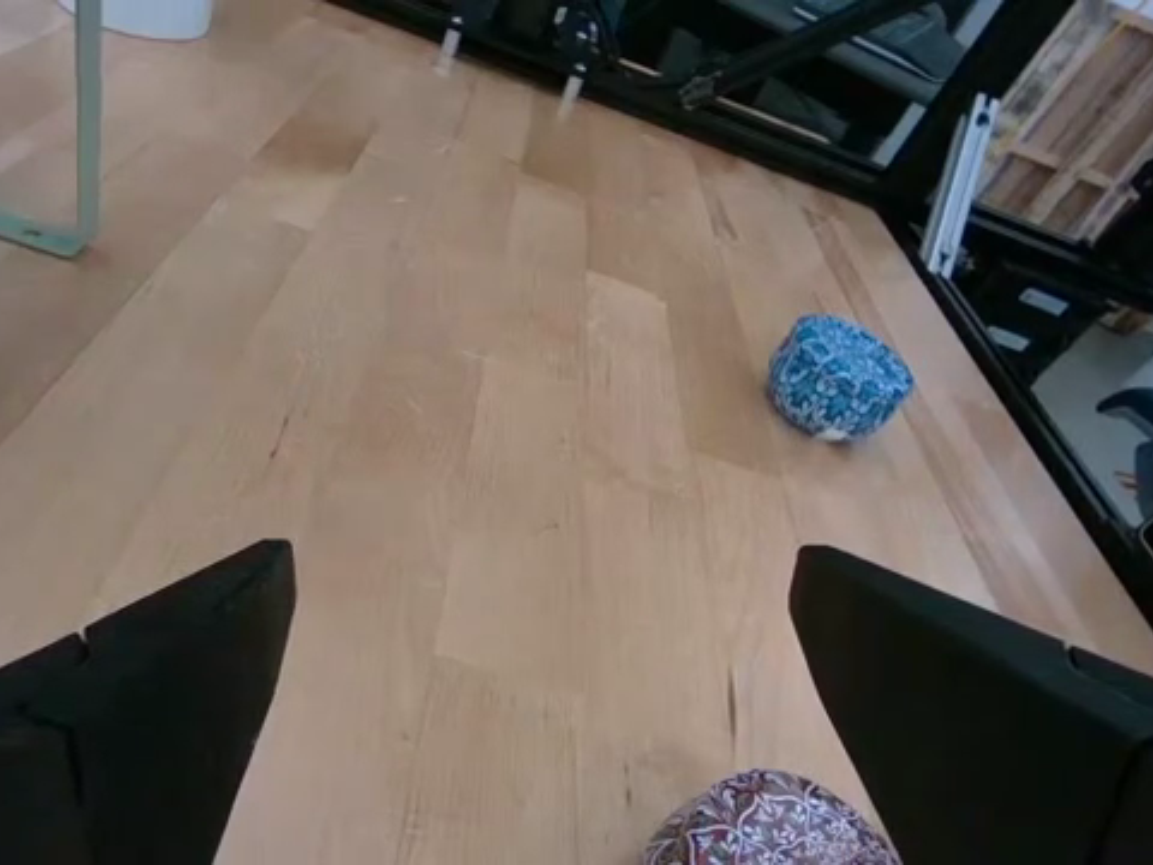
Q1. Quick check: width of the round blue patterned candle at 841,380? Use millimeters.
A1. 59

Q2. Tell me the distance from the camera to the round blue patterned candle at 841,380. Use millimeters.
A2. 364

